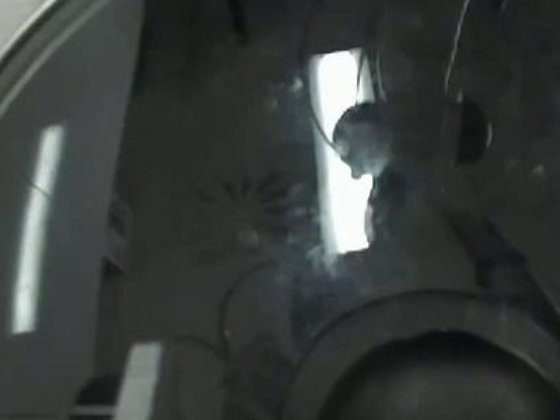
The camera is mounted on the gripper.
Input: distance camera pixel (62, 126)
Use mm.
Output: 234 mm
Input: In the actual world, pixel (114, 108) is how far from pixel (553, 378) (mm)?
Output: 114 mm
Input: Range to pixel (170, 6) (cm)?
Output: 23.2 cm
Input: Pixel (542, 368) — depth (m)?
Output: 0.177 m
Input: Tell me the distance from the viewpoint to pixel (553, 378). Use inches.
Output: 7.0 in
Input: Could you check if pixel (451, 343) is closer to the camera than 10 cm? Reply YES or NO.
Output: NO
